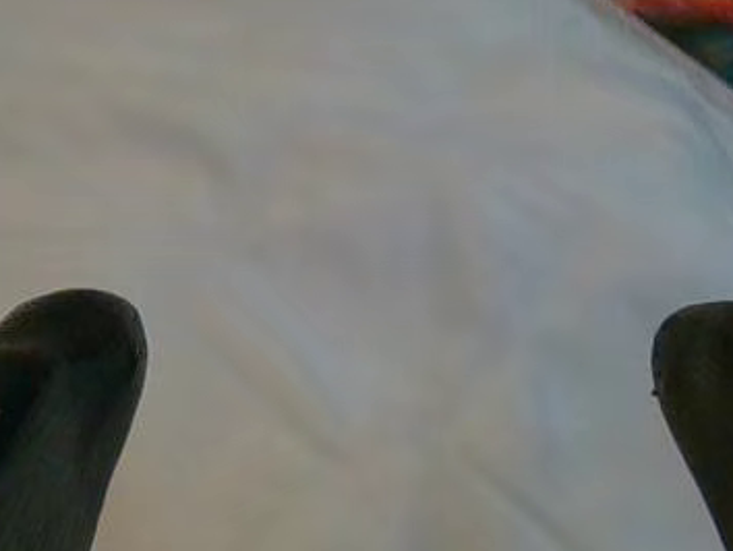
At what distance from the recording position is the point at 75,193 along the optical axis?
331mm

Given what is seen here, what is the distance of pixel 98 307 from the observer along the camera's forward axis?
0.095 m

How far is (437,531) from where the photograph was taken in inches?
9.16

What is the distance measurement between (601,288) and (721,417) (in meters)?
0.188

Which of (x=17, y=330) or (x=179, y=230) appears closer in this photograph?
(x=17, y=330)

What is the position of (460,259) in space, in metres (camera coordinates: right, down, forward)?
(0.033, -0.006, 0.288)

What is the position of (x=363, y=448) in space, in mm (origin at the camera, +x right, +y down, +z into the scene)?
(-1, 51, 247)

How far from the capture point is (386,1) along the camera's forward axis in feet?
1.347

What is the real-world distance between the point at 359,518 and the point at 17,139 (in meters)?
0.235

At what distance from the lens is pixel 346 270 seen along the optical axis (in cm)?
29.0

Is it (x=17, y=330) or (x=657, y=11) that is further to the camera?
(x=657, y=11)

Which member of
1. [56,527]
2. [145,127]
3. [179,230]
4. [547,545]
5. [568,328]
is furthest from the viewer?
[145,127]

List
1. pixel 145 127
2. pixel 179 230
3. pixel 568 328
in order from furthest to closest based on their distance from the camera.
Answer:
pixel 145 127 → pixel 179 230 → pixel 568 328

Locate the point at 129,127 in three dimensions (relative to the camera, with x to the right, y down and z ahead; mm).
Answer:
(-103, -65, 359)

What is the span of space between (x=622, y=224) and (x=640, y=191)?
0.019 metres

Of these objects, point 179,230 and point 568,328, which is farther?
point 179,230

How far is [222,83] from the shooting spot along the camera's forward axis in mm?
376

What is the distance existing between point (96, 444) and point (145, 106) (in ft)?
1.000

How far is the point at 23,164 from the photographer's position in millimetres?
348

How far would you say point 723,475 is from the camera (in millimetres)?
93

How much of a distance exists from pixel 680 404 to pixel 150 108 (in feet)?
1.024

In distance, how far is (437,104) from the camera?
0.349 meters
